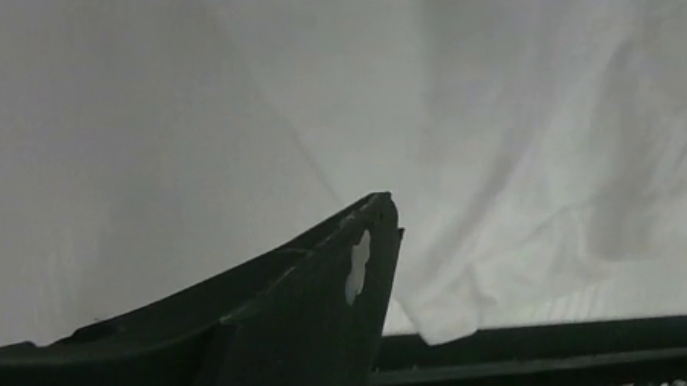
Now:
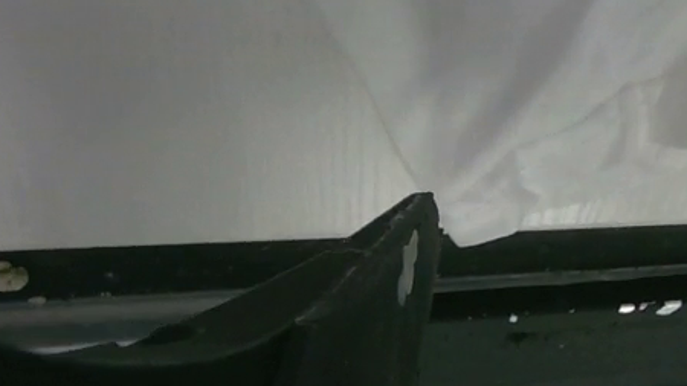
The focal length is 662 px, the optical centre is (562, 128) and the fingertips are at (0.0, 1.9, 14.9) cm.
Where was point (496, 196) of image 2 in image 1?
[459, 301]
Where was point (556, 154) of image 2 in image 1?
[508, 265]
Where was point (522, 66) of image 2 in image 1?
[476, 197]
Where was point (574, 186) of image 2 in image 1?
[526, 291]
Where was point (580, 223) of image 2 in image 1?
[535, 321]
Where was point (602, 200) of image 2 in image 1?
[552, 302]
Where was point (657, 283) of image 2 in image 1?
[612, 369]
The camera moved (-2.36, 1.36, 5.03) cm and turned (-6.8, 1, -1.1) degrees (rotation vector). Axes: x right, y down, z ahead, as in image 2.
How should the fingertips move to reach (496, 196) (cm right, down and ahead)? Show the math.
In image 1: (459, 301)
Lens distortion: small
With the camera's turn undone = (459, 301) rotated by (6.8, -1, 1.1) degrees = (447, 218)
Shift in x = 447 − 496 = -49 px
Pixels from centre = 447 − 562 = -115 px
Depth = (focal length × move right − pixels from centre × move ahead) ÷ shift = (662 × (-2.36) − (-115) × 5.03) ÷ (-49) = (-1562.32 − (-578.45)) ÷ (-49) = -983.87 ÷ (-49) = 20.1 cm
Right of the camera = (x − centre x) × depth ÷ focal length = (496 − 562) × 20.1 ÷ 662 = -2.0 cm
Down from the camera = (y − centre y) × depth ÷ focal length = (196 − 128) × 20.1 ÷ 662 = 2.1 cm
From the fingertips = (right, down, depth) − fingertips = (-2.0, 2.1, 20.1) − (0.0, 1.9, 14.9) = (-2.0, 0.2, 5.2) cm
If I closed now, would that point be between the fingertips? no
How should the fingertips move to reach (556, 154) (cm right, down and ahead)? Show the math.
In image 1: (508, 265)
Lens distortion: small
With the camera's turn undone = (508, 265) rotated by (6.8, -1, 1.1) degrees = (496, 184)
Shift in x = 496 − 556 = -60 px
Pixels from centre = 496 − 562 = -66 px
Depth = (focal length × move right − pixels from centre × move ahead) ÷ shift = (662 × (-2.36) − (-66) × 5.03) ÷ (-60) = (-1562.32 − (-331.98)) ÷ (-60) = -1230.34 ÷ (-60) = 20.5 cm
Right of the camera = (x − centre x) × depth ÷ focal length = (556 − 562) × 20.5 ÷ 662 = -0.2 cm
Down from the camera = (y − centre y) × depth ÷ focal length = (154 − 128) × 20.5 ÷ 662 = 0.8 cm
From the fingertips = (right, down, depth) − fingertips = (-0.2, 0.8, 20.5) − (0.0, 1.9, 14.9) = (-0.2, -1.1, 5.6) cm
If I closed now, would that point be between the fingertips? no
